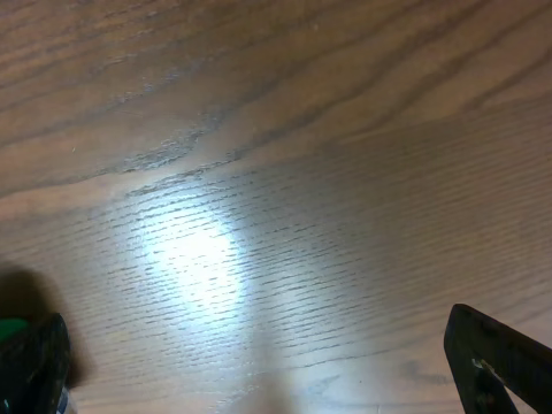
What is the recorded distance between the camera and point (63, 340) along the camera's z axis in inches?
3.59

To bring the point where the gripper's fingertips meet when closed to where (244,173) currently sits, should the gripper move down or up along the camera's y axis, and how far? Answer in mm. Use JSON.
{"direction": "up", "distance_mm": 53}

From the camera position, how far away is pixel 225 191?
0.694ft

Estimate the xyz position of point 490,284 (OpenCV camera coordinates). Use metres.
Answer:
(0.142, 0.052, 0.257)

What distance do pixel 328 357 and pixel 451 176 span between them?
0.498 ft

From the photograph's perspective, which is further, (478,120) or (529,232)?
(529,232)

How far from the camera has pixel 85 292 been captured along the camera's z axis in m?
0.234

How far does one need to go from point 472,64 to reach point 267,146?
111mm

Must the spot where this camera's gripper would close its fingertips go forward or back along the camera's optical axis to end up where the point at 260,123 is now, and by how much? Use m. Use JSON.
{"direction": "forward", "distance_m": 0.102}

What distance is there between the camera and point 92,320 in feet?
0.801

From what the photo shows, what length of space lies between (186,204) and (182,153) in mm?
30

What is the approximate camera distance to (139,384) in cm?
27.4

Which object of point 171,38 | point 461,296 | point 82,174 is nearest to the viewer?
point 171,38

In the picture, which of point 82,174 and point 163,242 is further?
point 163,242

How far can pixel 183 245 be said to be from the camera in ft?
0.737

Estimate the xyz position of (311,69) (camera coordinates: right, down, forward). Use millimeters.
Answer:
(17, -69, 187)

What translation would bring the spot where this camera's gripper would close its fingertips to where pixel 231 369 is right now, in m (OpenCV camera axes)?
(-0.026, 0.086, 0.179)

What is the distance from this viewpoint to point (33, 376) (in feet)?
0.259

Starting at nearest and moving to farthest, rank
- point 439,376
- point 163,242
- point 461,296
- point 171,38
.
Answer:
point 171,38, point 163,242, point 461,296, point 439,376

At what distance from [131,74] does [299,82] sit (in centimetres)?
8.4

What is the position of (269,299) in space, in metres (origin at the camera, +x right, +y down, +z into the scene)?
(-0.005, 0.061, 0.248)

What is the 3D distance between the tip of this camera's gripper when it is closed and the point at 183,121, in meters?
0.132

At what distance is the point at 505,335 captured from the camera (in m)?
0.076

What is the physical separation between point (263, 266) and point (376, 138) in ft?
0.333

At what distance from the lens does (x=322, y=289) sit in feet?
0.813

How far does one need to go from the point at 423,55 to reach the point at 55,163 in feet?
0.658
